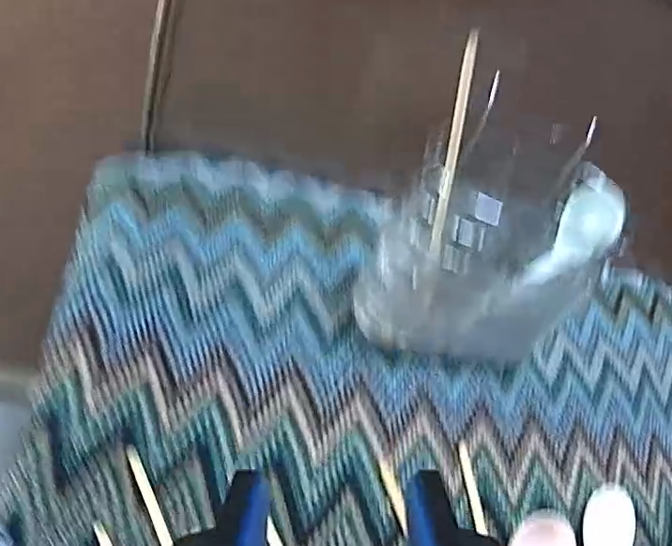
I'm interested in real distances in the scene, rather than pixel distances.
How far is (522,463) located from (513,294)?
109 millimetres

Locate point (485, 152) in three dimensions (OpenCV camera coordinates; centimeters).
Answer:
(9.5, -7.8, 35.5)

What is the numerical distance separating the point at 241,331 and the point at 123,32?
242 millimetres

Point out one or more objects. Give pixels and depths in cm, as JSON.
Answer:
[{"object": "white plastic spoon", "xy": [610, 539], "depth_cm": 30.4}, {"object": "zigzag-patterned blue-green knitted cloth", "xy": [251, 305], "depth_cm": 36.5}]

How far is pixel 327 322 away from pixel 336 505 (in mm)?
126

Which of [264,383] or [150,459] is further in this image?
[264,383]

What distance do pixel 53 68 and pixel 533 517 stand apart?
46.1 centimetres

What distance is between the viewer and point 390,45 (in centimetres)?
39.6

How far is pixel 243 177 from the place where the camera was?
0.455 meters

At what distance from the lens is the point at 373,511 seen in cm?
29.0

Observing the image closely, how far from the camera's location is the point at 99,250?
0.347 meters

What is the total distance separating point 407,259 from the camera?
324mm

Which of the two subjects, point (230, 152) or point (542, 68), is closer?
point (542, 68)

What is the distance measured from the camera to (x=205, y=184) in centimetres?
43.5

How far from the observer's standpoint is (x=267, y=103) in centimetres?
43.1

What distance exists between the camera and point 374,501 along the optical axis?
11.59 inches

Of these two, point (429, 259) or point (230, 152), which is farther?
point (230, 152)

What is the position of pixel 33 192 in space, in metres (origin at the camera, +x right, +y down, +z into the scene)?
(-0.280, -0.080, 0.481)
